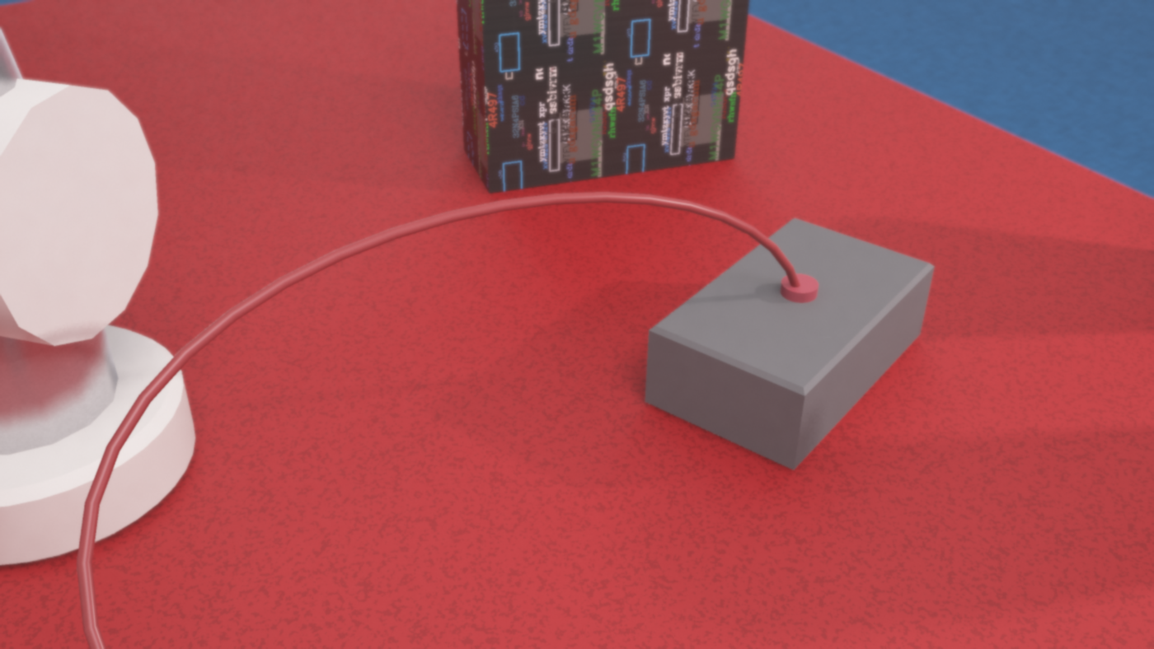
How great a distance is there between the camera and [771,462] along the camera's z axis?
1.532 ft

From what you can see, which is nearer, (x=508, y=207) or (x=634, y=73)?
(x=508, y=207)

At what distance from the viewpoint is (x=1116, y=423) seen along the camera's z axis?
1.607 ft

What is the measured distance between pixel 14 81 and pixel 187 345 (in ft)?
0.370

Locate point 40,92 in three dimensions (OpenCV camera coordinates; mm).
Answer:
(-169, -73, 362)

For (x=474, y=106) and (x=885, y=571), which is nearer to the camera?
(x=885, y=571)

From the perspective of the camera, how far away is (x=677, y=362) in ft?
1.554

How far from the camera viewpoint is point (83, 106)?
0.375 meters

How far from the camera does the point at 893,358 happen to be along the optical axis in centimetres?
52.0

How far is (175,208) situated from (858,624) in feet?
1.440

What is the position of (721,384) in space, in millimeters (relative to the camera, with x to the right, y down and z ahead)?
(58, 24, 464)

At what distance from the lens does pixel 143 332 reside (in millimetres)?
541

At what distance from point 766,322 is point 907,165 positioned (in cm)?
26.9

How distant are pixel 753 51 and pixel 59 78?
0.496m

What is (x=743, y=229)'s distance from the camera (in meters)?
0.455

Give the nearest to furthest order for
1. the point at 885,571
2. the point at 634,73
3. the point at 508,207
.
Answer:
the point at 508,207 < the point at 885,571 < the point at 634,73

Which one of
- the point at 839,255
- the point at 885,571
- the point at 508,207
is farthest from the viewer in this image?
the point at 839,255

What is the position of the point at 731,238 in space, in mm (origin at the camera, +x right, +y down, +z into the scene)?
(83, -47, 620)

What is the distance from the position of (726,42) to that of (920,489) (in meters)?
0.308

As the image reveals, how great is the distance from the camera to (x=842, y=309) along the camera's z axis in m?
0.487

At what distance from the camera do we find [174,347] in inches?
20.90

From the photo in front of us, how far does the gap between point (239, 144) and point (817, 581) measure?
1.537ft
